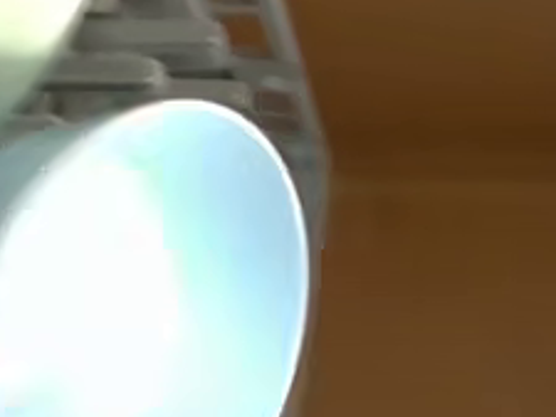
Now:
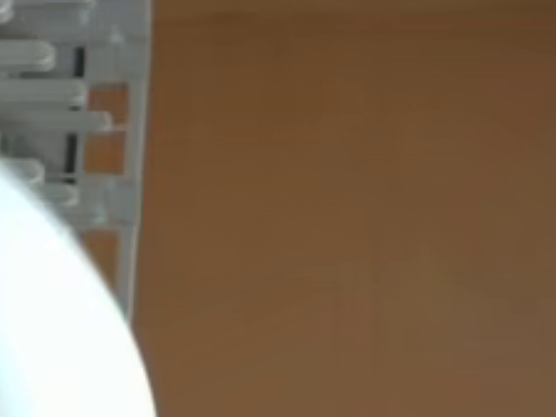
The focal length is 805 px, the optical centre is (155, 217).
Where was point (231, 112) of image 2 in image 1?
[386, 288]
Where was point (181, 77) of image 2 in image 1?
[342, 252]
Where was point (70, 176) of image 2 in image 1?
hidden
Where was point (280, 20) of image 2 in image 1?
[439, 209]
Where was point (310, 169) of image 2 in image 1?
[460, 349]
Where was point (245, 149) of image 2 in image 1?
[398, 324]
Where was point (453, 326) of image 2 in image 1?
out of view
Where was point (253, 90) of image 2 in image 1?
[409, 270]
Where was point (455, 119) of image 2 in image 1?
out of view
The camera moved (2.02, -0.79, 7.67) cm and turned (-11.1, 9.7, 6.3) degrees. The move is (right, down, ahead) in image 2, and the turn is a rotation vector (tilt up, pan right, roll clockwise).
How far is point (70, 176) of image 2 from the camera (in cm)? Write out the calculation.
Match in image 1: hidden, so can't triangulate
Depth ≈ 50.3 cm
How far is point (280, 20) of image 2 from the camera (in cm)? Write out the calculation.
Match in image 1: (439, 209)
Lens distortion: small
Corrected for the turn = (439, 209) rotated by (11.1, -9.7, -6.3) degrees = (287, 31)
Parallax in y = 31 - 20 = 11 px
Pixels from centre = 31 - 217 = -186 px
Depth = (focal length * move down - pixels from centre * move ahead) / parallax = (805 * (-0.79) - (-186) * 7.67) / 11 = (-635.95 - (-1426.62)) / 11 = 790.67 / 11 = 71.9 cm
